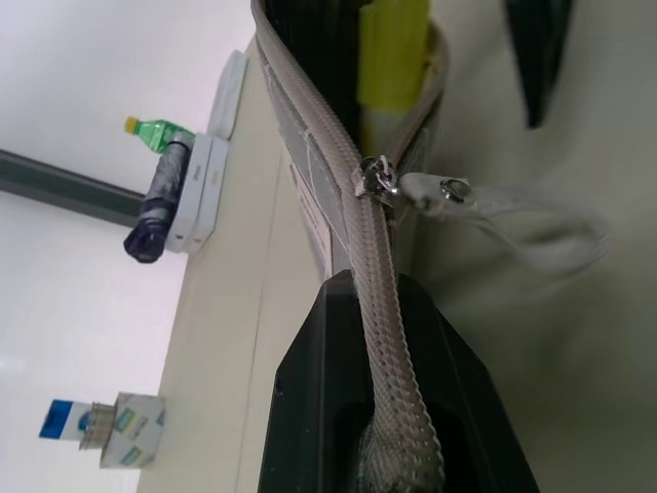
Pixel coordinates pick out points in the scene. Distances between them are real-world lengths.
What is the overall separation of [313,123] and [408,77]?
1.83 inches

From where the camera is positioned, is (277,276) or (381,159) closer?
(381,159)

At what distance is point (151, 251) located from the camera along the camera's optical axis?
558 mm

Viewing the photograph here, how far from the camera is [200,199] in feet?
1.888

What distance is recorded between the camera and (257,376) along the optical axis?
286 millimetres

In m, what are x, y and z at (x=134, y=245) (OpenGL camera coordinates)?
(-0.261, 0.003, -0.550)

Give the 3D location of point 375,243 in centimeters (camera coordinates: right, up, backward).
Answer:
(0.8, 0.1, -6.8)

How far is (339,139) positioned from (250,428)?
24.1cm

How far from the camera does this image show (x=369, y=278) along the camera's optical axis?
0.218 feet

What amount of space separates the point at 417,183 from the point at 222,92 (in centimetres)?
70.6

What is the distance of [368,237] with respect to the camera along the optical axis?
0.069 m

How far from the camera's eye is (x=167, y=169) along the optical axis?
0.615 meters

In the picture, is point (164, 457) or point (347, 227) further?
point (164, 457)

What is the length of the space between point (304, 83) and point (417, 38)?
0.042 meters

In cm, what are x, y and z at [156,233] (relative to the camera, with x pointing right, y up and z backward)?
(-23.7, 2.0, -56.3)

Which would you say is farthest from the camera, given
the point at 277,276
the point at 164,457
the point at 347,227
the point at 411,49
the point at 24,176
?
the point at 24,176

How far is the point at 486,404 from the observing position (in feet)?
0.192

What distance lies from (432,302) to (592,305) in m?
0.050

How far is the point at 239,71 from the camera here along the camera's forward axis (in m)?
0.708

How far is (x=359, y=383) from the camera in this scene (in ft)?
0.194

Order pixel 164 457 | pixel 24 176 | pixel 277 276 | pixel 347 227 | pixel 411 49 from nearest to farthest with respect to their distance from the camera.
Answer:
pixel 347 227, pixel 411 49, pixel 277 276, pixel 164 457, pixel 24 176
